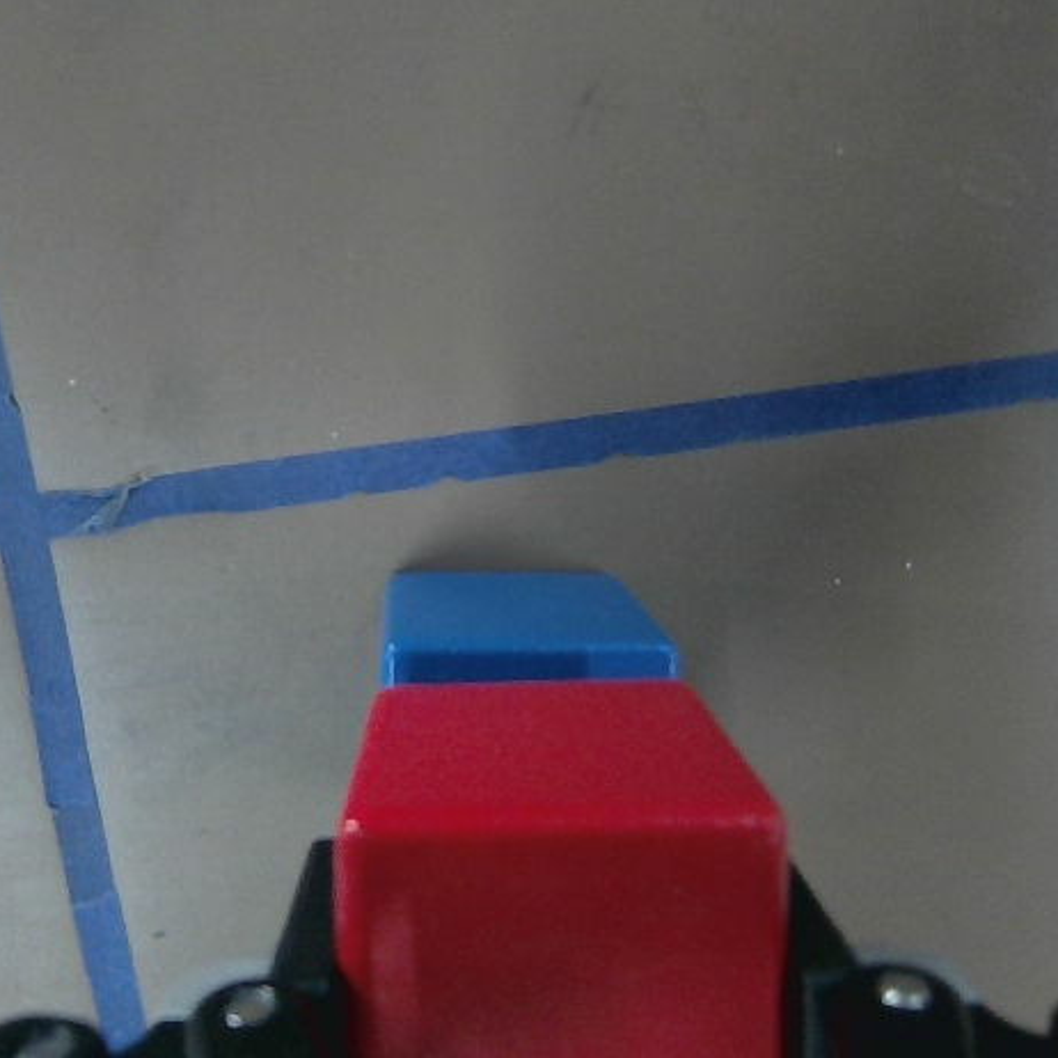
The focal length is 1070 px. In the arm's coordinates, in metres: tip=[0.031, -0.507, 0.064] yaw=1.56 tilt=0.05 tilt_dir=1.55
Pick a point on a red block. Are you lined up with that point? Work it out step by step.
Red block: pixel (562, 869)
Spot straight below the gripper: (541, 891)
Offset right in the picture ≈ -0.002 m
Offset up in the picture ≈ 0.021 m
Picture right, in the arm's axes = (cos(yaw), sin(yaw)) = (cos(1.56), sin(1.56)) = (0.011, 1.000)
Picture up, in the arm's axes = (-sin(yaw), cos(yaw)) = (-1.000, 0.011)
Move = offset right × picture right + offset up × picture up = -0.002 × (0.011, 1.000) + 0.021 × (-1.000, 0.011) = (-0.021, -0.002) m
New position = tip + move = (0.031, -0.507) + (-0.021, -0.002) = (0.010, -0.509) m
Distance to move = √((-0.021)² + (-0.002)²) = 0.021 m
Lined up (within 0.02 m)? 0.021 ≥ 0.02, so no
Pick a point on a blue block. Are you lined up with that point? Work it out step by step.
Blue block: pixel (461, 628)
Spot straight below the gripper: (541, 891)
Offset right in the picture ≈ -0.009 m
Offset up in the picture ≈ 0.034 m
Picture right, in the arm's axes = (cos(yaw), sin(yaw)) = (cos(1.56), sin(1.56)) = (0.011, 1.000)
Picture up, in the arm's axes = (-sin(yaw), cos(yaw)) = (-1.000, 0.011)
Move = offset right × picture right + offset up × picture up = -0.009 × (0.011, 1.000) + 0.034 × (-1.000, 0.011) = (-0.034, -0.009) m
New position = tip + move = (0.031, -0.507) + (-0.034, -0.009) = (-0.003, -0.516) m
Distance to move = √((-0.034)² + (-0.009)²) = 0.035 m
Lined up (within 0.02 m)? 0.035 ≥ 0.02, so no
